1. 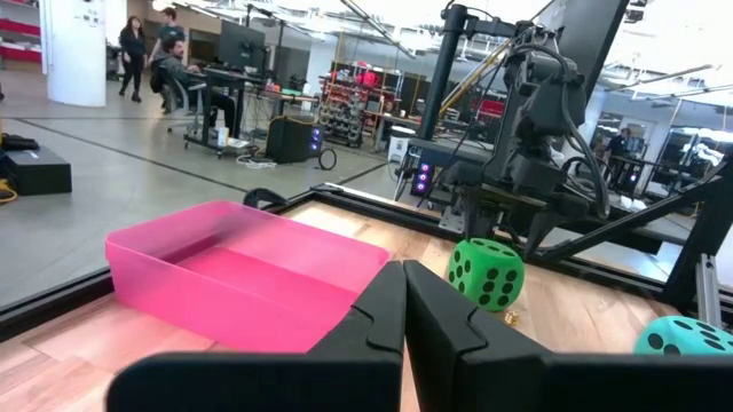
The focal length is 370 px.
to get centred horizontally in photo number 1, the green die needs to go left.
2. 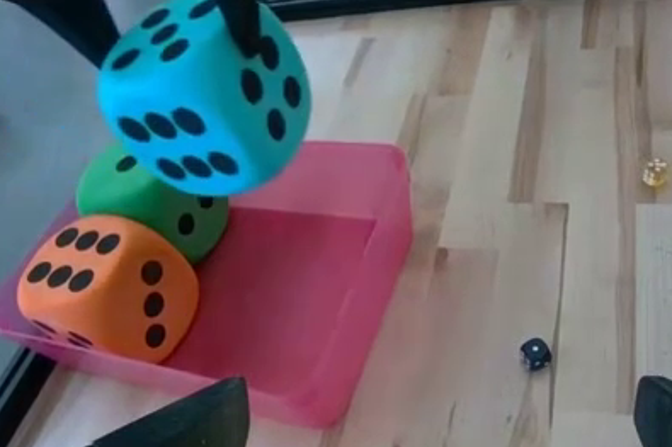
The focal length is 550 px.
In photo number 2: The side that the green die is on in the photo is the left.
